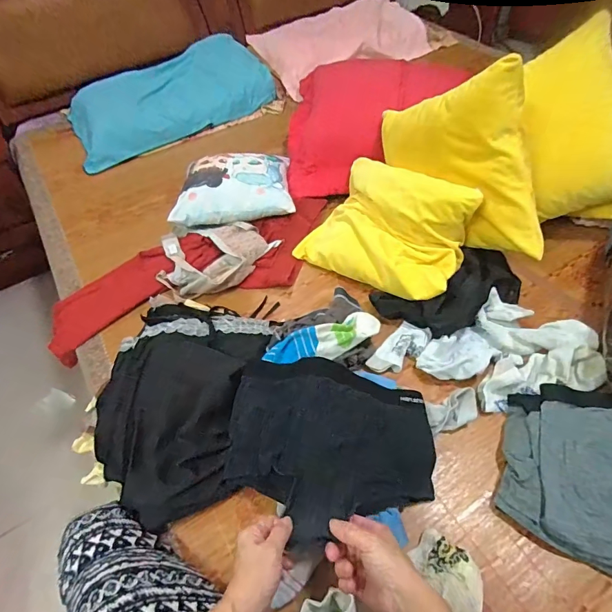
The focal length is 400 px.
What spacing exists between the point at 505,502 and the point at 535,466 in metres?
0.07

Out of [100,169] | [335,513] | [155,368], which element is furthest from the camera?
[100,169]

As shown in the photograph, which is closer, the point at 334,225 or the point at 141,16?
the point at 334,225

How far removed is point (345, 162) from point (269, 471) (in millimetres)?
786

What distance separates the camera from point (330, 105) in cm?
111.0

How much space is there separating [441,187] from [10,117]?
1.53 meters

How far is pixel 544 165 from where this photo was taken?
85.8 cm

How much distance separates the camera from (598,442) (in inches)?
22.89

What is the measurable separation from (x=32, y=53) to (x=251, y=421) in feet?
5.15

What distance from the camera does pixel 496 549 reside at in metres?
0.56

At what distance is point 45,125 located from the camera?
54.75 inches

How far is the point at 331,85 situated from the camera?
1.16 m

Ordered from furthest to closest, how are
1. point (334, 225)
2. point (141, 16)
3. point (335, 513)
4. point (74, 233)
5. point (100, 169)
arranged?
point (141, 16) > point (100, 169) > point (74, 233) > point (334, 225) > point (335, 513)

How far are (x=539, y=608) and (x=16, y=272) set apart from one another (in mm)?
1887

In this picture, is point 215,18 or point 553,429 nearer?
point 553,429

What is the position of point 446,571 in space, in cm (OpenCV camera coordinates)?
(17.9, 33.8, 50.4)

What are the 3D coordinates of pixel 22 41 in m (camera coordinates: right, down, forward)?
(-0.973, -0.907, 1.359)

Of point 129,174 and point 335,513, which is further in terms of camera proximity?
point 129,174

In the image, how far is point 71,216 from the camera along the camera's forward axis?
3.553 feet

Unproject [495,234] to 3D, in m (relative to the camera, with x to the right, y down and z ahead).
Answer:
(0.387, -0.146, 0.809)

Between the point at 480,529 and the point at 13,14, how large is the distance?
1.94 metres

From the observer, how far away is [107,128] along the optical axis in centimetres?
124.3

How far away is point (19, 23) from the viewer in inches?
52.88
